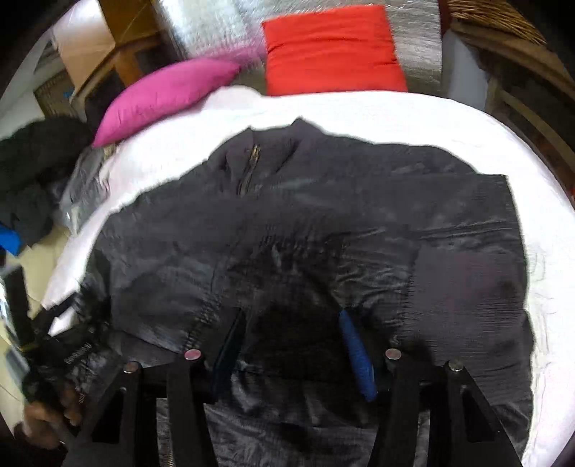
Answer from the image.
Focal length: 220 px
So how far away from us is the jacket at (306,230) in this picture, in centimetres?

Depth: 15.6 centimetres.

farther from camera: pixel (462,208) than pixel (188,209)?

no

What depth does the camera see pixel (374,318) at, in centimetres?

I'd say 11.4 centimetres.

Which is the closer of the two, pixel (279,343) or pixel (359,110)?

Pixel (279,343) is nearer the lens.

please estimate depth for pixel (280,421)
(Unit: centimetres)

9.4 centimetres.

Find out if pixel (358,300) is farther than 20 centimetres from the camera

no

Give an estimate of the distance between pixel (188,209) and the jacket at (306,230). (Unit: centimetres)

I'd say 14.8 centimetres.

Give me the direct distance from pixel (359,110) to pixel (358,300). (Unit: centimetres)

approx 35.2 centimetres

